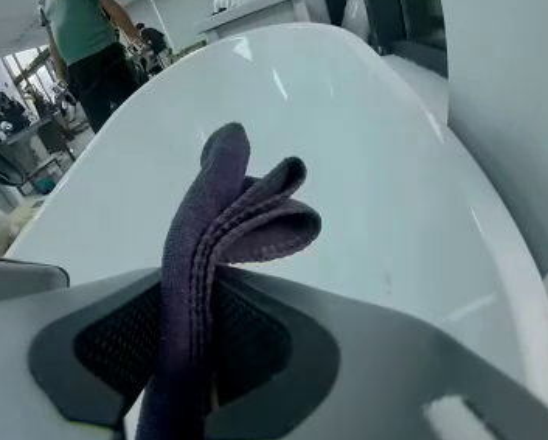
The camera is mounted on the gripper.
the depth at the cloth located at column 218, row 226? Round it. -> About 4 inches.
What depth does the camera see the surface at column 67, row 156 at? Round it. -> About 96 inches.
